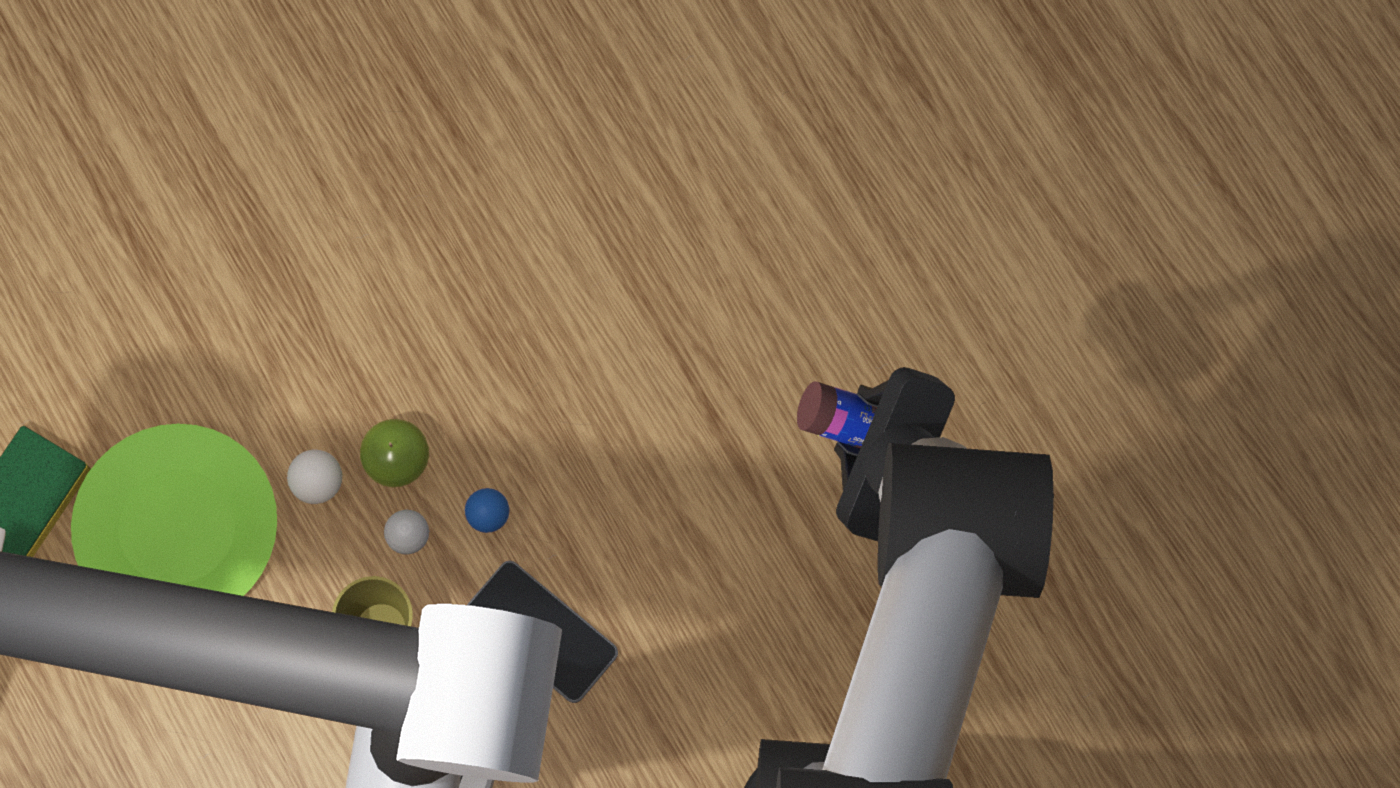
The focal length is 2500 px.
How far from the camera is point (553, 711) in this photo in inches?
93.23

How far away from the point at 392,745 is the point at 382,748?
7.4 centimetres

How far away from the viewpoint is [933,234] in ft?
8.16

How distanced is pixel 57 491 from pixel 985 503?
994mm

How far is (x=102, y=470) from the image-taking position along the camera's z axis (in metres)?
2.40

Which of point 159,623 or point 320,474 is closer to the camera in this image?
point 159,623

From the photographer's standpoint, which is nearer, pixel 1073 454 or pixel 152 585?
pixel 152 585

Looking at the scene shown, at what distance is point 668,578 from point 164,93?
70.7cm

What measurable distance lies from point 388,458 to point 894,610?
72.2cm

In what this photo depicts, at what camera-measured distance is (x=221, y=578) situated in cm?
238.4

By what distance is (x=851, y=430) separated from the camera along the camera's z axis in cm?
206.8

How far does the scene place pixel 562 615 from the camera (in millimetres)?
2382

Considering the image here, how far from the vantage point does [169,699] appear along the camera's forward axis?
7.759 ft

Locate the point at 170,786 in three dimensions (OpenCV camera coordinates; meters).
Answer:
(-0.497, 0.368, 2.345)

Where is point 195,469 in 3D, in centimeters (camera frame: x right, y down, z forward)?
(-48.7, 7.3, 241.4)

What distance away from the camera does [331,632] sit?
5.635ft

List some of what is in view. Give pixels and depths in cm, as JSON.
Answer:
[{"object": "plate", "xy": [177, 510], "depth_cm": 240.5}, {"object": "sponge", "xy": [35, 489], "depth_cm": 238.4}]
